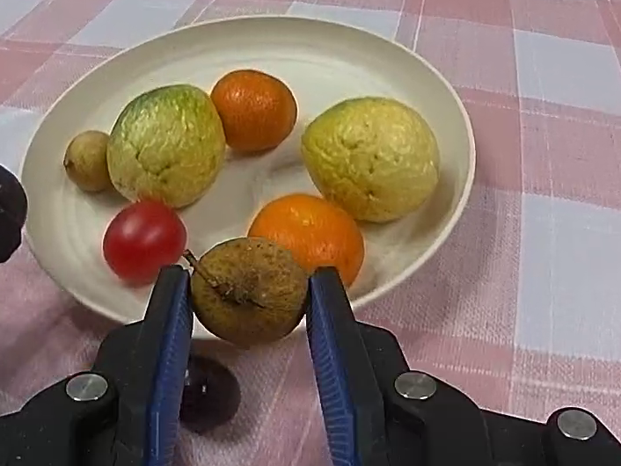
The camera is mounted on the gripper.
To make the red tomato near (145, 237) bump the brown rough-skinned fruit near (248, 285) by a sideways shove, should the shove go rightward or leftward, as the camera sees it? rightward
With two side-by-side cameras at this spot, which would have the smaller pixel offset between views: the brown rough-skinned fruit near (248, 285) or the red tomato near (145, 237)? the red tomato
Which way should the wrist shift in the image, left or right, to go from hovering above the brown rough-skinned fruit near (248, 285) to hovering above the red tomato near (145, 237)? left
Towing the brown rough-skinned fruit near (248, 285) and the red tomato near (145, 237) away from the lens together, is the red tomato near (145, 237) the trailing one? no
